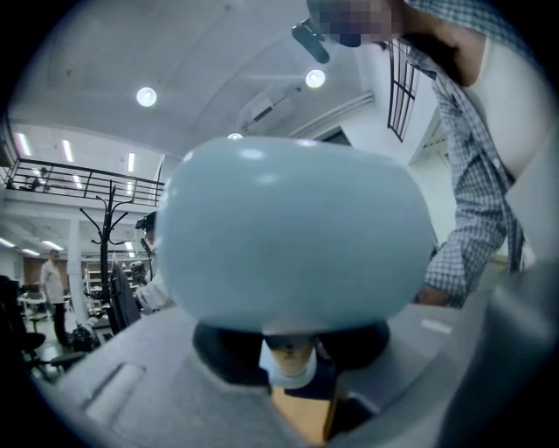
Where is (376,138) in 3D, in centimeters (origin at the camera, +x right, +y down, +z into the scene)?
(238.4, -220.4, 268.1)

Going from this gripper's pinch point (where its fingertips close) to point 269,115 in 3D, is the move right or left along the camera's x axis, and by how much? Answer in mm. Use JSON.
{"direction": "left", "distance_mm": 444}

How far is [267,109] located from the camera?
261.3cm

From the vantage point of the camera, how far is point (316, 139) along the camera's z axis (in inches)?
147.74

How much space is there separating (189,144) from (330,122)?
435.3 cm

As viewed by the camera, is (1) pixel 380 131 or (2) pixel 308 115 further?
(2) pixel 308 115

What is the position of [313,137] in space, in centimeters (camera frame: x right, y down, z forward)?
(89.5, -267.8, 367.0)

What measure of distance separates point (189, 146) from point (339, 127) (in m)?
4.577

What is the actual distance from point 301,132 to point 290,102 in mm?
981

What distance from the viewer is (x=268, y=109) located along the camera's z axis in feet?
8.582

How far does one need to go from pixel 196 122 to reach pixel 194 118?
129 millimetres

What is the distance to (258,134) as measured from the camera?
378.5 cm

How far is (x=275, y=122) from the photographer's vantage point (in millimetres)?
3510

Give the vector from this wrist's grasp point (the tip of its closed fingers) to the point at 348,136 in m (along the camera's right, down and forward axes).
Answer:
(1.788, -2.461, 2.975)

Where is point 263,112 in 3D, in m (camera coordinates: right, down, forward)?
(-0.522, -2.723, 2.662)

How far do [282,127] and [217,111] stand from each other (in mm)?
2071

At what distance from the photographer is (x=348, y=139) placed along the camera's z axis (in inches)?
122.22

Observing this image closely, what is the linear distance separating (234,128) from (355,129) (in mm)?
3615

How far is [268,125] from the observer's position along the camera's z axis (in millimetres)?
3551

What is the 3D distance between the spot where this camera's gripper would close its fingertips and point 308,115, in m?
4.801

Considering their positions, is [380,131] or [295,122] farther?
[295,122]

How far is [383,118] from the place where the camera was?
2.508 metres

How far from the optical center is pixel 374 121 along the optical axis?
8.768 ft
